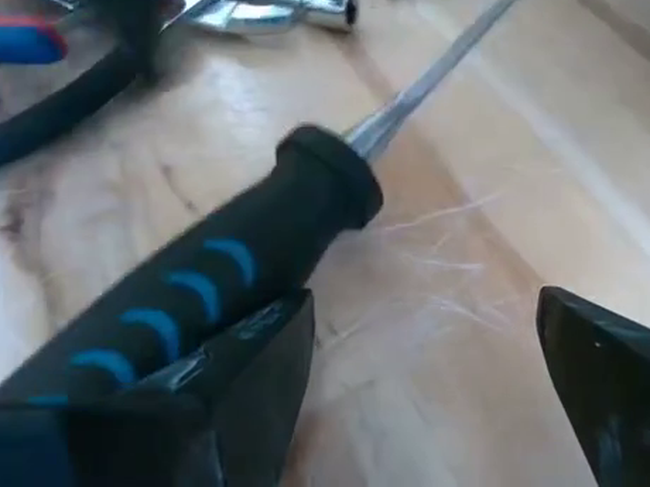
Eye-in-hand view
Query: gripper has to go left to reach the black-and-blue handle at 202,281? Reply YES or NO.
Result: YES.
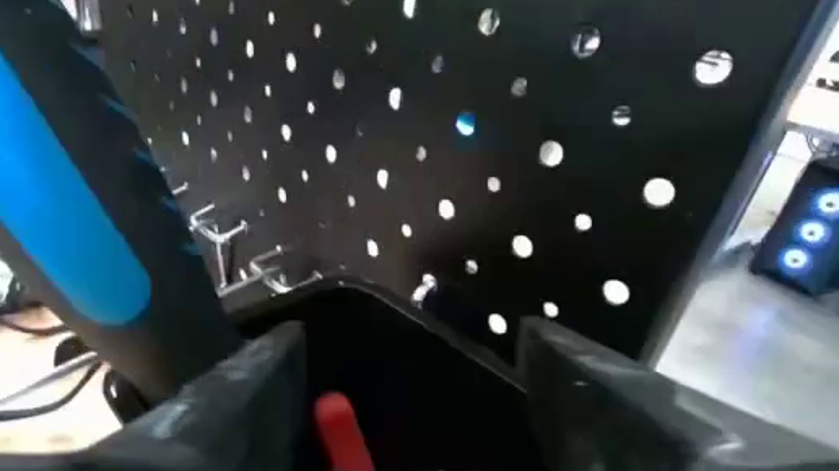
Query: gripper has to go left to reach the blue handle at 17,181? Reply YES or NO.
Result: YES.
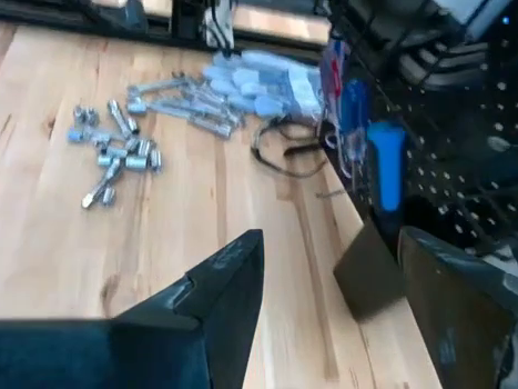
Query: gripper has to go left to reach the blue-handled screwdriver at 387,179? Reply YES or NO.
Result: NO.
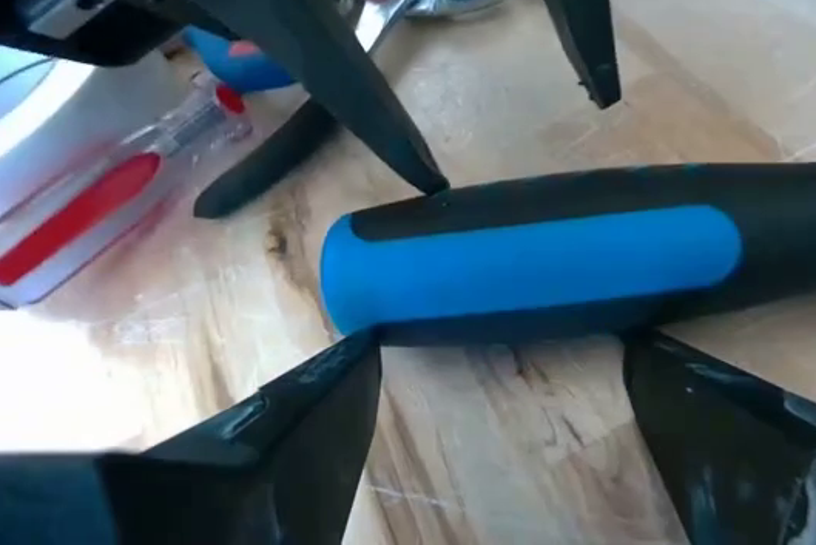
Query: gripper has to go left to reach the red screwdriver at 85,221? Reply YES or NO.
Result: YES.
